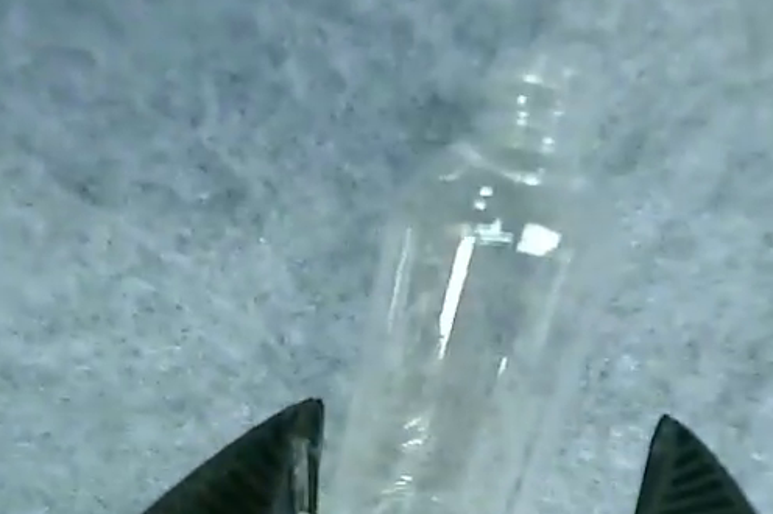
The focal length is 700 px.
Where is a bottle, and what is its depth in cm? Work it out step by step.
Pixel: (487, 292)
Endpoints: (370, 314), (579, 370)
Span in pixels = √((579 − 370)² + (370 − 314)²) = 216 px
Actual span ≈ 4.9 cm
Depth = focal length × actual span ÷ span in pixels = 700 × 4.9 ÷ 216 = 15.9 cm
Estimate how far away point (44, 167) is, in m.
0.145
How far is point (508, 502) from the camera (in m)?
0.178
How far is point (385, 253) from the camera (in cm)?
14.9
